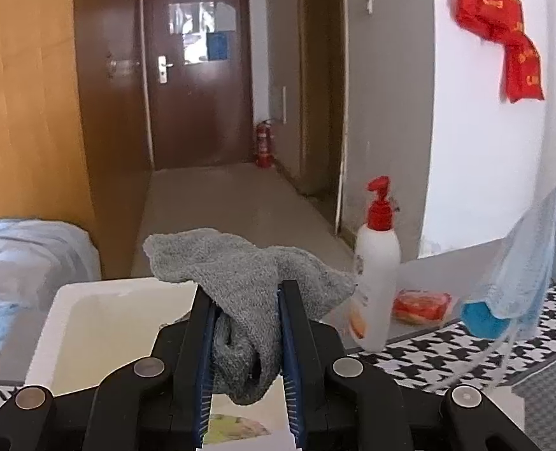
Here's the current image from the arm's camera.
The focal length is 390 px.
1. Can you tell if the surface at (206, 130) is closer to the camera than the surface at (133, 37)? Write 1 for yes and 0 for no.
0
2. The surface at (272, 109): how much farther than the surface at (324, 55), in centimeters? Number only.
106
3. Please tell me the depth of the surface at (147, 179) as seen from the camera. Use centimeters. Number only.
319
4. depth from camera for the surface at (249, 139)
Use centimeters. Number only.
389
